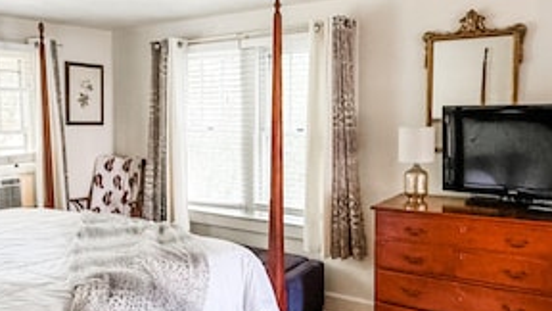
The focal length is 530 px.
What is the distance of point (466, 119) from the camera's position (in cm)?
312

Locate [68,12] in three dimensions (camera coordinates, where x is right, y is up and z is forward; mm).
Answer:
(-1669, 1139, 4129)

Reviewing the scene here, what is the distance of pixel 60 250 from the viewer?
8.29 ft

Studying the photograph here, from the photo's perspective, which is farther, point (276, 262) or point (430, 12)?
point (430, 12)

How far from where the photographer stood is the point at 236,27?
4309 mm

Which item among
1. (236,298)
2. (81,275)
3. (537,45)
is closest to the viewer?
(81,275)

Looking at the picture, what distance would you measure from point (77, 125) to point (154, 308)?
324 cm

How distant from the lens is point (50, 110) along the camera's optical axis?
4.32 metres

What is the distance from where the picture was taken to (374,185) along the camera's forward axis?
3761 mm

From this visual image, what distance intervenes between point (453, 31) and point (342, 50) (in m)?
0.72

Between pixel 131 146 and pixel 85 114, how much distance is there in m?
0.54

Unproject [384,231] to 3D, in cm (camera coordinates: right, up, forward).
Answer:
(62, -44, 308)

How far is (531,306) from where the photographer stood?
2709 millimetres

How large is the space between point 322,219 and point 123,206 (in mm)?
1962

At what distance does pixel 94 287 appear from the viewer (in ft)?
6.22

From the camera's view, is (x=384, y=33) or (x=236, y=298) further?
(x=384, y=33)

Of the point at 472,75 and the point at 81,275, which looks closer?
the point at 81,275

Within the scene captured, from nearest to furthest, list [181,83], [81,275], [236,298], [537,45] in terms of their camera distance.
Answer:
[81,275] < [236,298] < [537,45] < [181,83]

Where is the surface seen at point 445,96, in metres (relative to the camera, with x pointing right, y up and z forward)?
(1.07, 0.37, 3.42)

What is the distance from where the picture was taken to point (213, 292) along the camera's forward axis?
235cm

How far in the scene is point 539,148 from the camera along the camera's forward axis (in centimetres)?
290

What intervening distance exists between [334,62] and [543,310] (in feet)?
6.42

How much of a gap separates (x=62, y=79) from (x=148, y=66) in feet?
2.56
